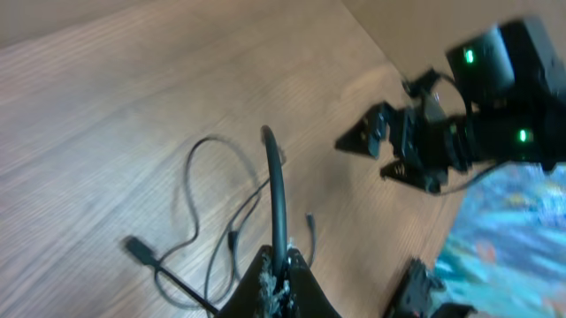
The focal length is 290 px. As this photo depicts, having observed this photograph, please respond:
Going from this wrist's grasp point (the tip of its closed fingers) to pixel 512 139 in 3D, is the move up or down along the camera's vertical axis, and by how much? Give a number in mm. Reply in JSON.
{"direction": "up", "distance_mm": 53}

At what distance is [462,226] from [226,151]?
0.92 meters

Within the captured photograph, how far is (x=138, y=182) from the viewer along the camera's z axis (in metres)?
0.43

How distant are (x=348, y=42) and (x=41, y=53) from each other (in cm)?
65.3

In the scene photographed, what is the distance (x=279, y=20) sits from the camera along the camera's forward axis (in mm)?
673

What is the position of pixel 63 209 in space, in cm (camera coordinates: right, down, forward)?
(-29.5, 6.7, 38.0)

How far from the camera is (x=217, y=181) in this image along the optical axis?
48.6cm

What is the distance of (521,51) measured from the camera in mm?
242

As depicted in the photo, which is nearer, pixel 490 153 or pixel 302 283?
pixel 302 283

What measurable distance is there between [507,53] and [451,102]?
0.62 meters

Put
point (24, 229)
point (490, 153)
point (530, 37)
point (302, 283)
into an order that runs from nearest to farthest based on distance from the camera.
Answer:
point (302, 283) → point (530, 37) → point (490, 153) → point (24, 229)

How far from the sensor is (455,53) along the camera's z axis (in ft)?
0.89

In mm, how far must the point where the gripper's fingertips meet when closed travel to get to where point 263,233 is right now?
412

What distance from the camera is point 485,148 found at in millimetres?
281

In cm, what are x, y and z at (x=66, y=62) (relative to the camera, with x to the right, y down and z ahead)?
(-33.5, -15.0, 43.8)

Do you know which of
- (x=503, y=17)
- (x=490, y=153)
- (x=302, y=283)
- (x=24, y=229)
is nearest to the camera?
(x=302, y=283)

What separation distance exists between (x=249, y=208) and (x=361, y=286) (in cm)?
26.6

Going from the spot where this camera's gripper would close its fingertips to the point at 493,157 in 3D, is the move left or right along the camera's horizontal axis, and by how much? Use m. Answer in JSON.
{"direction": "right", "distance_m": 0.207}

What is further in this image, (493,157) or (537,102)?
(493,157)

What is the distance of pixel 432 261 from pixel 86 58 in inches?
31.14

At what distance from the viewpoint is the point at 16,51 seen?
16.25 inches

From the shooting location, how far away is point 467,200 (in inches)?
37.31

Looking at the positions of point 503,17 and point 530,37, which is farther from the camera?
point 503,17

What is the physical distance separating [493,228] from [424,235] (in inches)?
18.18

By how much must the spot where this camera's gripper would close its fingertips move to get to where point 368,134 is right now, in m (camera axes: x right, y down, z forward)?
(0.099, -0.063, 0.238)

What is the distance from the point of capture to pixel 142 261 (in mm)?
402

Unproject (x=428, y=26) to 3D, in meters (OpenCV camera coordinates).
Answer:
(0.362, -0.335, 0.714)
